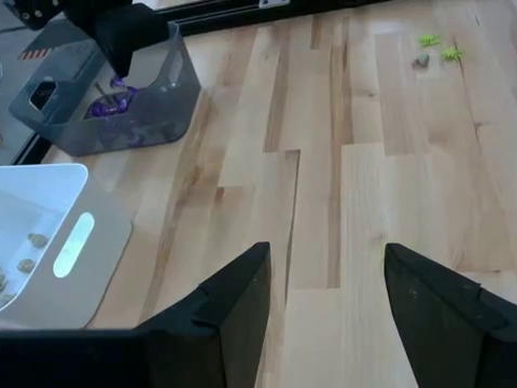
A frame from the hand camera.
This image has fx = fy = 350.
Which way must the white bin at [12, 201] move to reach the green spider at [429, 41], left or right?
Right.

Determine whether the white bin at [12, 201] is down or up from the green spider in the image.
Down.

